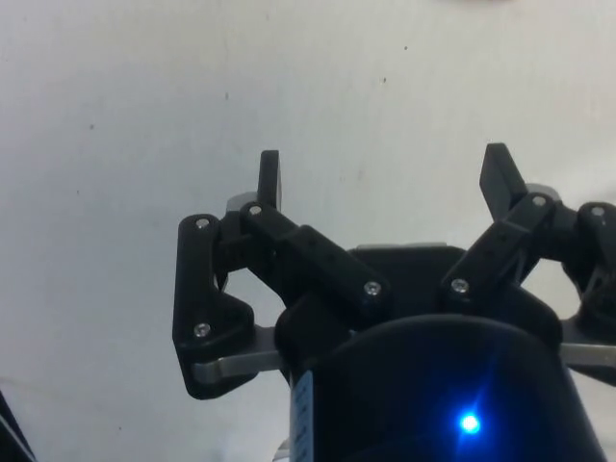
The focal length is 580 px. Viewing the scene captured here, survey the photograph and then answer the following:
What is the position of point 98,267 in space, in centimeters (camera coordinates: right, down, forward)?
(-20.7, 2.5, 57.7)

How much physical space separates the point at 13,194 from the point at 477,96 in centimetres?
41.0

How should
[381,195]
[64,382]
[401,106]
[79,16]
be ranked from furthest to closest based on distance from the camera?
[64,382] > [381,195] > [401,106] > [79,16]

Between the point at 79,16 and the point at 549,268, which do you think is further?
the point at 549,268

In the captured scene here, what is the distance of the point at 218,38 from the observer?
1.467 ft

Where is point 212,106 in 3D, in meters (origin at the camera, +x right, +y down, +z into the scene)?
(-0.080, -0.111, 0.479)

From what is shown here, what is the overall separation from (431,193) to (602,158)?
0.485 ft

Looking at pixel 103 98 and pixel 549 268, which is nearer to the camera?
pixel 103 98

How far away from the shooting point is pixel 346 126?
1.616 ft

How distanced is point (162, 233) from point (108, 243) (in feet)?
0.175

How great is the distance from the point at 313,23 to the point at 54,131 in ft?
0.759

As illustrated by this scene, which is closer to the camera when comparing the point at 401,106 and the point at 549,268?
the point at 401,106

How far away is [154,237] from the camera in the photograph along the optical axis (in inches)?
21.92

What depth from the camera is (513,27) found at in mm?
447

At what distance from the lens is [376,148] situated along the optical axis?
0.505m

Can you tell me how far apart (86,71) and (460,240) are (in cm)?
36.2

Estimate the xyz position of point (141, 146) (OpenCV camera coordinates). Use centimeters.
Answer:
(-14.4, -8.1, 50.0)

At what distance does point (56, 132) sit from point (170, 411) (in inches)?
14.80

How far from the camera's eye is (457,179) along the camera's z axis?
52.6cm

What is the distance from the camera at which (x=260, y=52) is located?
17.87 inches

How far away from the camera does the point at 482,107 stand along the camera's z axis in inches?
19.09

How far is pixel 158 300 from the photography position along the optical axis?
0.605 metres

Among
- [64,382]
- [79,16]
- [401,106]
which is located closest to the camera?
[79,16]
